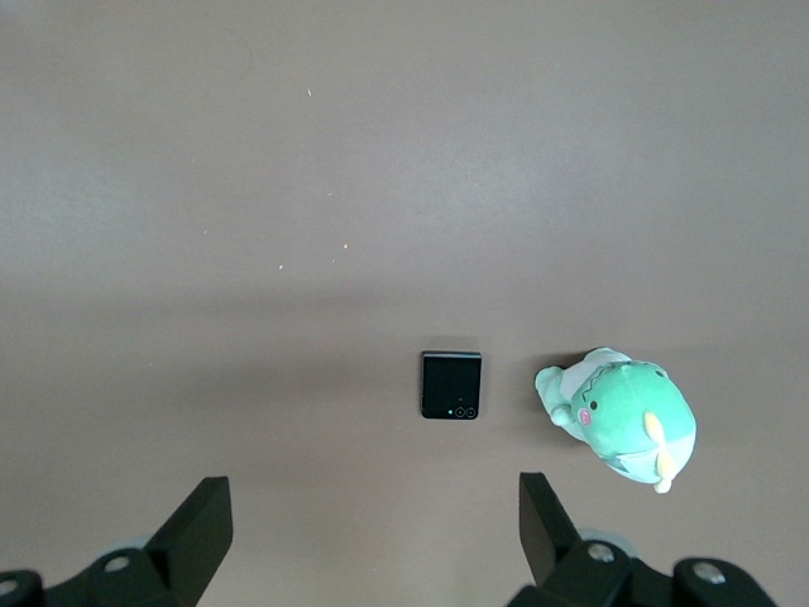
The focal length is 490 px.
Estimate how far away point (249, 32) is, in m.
0.543
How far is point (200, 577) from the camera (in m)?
0.125
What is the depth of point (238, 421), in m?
0.615
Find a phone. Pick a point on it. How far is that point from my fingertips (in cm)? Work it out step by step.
Where the fingertips would meet: at (375, 483), depth ≈ 16.4 cm
Phone: at (450, 385), depth ≈ 59.4 cm
Ahead = object depth − fingertip depth = 59.4 − 16.4 = 43.0 cm
Right of the fingertips ≈ 6.3 cm
Down from the fingertips ≈ 3.7 cm
Straight-line distance = √(ahead² + right² + down²) = √(43.0² + 6.3² + 3.7²) = 43.6 cm
